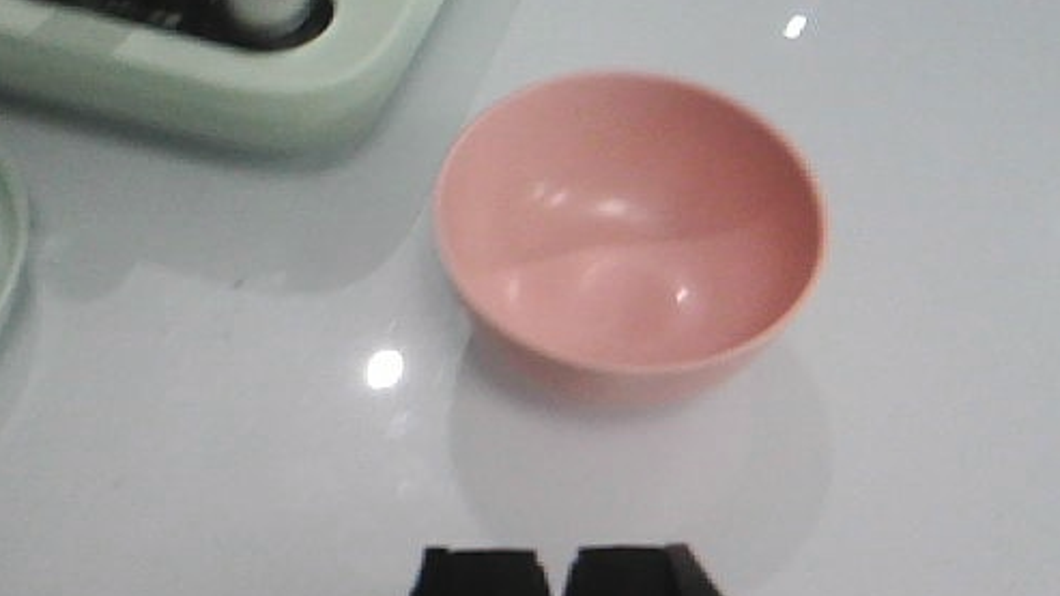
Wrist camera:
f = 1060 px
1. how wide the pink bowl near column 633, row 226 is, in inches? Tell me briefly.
Edge to edge, the pink bowl near column 633, row 226 spans 5.2 in.
